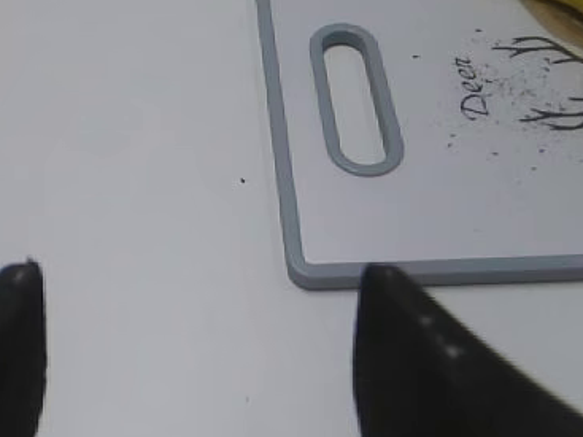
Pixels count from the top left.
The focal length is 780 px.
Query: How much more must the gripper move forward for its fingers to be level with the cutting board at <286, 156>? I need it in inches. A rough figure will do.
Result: 11 inches.
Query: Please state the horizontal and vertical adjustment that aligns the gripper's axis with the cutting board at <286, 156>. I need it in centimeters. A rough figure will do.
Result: 5 centimeters to the right; 9 centimeters down.
